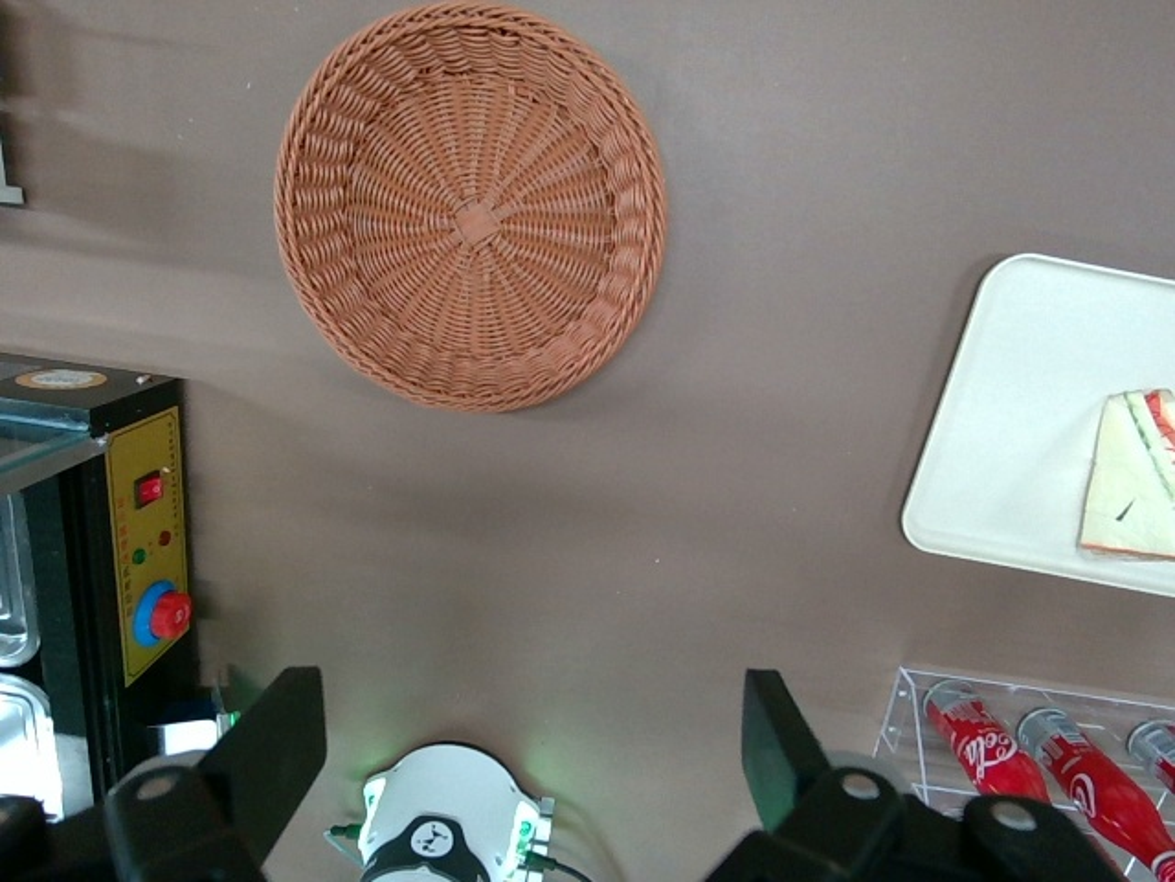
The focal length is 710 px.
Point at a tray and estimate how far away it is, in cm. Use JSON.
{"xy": [1029, 423], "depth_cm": 60.8}
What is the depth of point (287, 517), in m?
0.672
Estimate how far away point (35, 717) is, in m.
0.612
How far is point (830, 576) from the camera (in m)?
0.664
